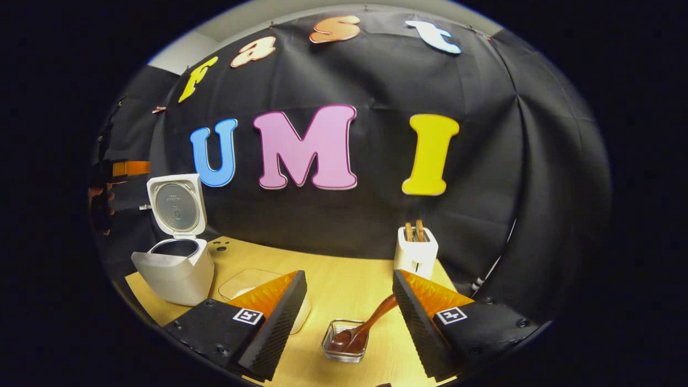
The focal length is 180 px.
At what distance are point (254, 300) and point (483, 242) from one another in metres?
0.761

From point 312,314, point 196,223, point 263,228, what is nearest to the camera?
point 312,314

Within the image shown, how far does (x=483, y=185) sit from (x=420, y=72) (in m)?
0.516

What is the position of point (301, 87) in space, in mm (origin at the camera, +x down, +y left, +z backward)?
(-415, 148, -494)

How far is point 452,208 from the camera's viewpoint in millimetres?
583

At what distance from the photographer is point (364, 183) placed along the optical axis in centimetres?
58.4

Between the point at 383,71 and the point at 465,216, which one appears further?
the point at 465,216

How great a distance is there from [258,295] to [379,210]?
1.818 feet

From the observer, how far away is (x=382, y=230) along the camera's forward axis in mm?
643

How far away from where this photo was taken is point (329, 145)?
0.542m

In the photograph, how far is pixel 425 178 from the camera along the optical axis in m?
0.561

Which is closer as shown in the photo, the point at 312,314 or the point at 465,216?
the point at 312,314

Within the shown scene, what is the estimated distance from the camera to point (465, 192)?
54.7 cm

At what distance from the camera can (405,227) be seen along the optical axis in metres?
0.592

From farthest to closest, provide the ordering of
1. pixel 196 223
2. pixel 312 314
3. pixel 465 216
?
pixel 465 216, pixel 196 223, pixel 312 314

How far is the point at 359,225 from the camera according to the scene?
64.2cm

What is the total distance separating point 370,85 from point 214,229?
1.043m

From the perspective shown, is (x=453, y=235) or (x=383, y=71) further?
(x=453, y=235)

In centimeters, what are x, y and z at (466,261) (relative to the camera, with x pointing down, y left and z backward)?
(31.8, -51.2, -56.0)

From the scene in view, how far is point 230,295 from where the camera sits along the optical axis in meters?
0.372

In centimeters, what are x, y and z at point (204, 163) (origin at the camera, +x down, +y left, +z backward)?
(-15.1, 60.8, -58.7)

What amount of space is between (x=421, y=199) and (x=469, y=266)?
41.5 centimetres

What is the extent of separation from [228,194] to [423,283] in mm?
776
